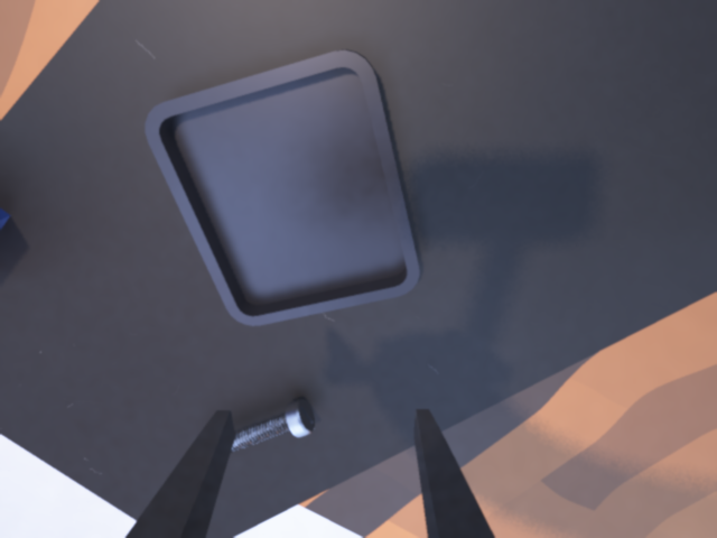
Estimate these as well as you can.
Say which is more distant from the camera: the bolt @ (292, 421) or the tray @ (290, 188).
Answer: the bolt
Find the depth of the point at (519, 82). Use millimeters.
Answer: ~167 millimeters
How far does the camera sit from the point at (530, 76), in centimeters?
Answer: ~16.6 centimeters
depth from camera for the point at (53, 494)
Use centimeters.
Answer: ~155.8 centimeters
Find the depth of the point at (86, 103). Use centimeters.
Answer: ~17.6 centimeters
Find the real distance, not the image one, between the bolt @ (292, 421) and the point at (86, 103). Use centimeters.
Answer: ~17.2 centimeters
